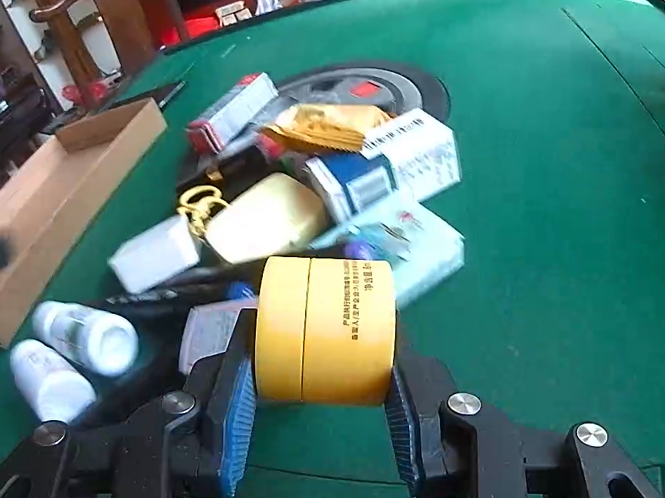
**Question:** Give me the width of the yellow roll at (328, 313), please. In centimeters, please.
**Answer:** 3.1 cm

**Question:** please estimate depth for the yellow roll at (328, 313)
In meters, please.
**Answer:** 0.097 m

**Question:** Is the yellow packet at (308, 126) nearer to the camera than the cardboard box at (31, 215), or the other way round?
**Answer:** The yellow packet

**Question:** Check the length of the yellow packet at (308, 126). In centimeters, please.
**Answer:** 6.6 cm

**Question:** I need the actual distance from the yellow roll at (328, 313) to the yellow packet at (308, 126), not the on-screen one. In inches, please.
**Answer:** 6.4 in

